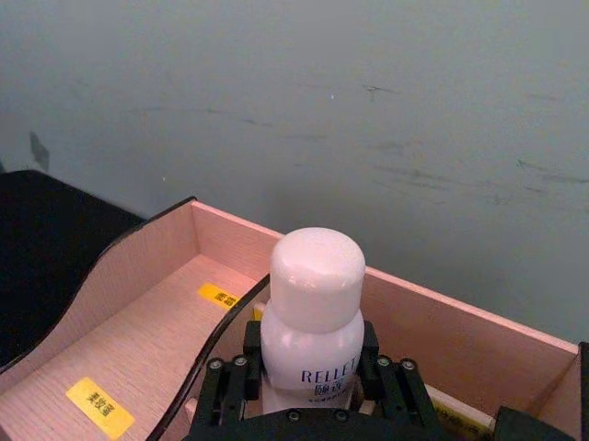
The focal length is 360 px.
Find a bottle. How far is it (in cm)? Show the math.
Location: (311, 326)
Endpoints: (261, 319), (363, 322)
Size in pixels = √((363 - 261)² + (322 - 319)²) = 102 px
Physical size ≈ 3.9 cm
Distance = focal length · physical size / size in pixels = 360 · 3.9 / 102 = 13.8 cm
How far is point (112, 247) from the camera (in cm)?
25.1
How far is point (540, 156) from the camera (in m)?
0.228
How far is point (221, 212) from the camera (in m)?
0.287
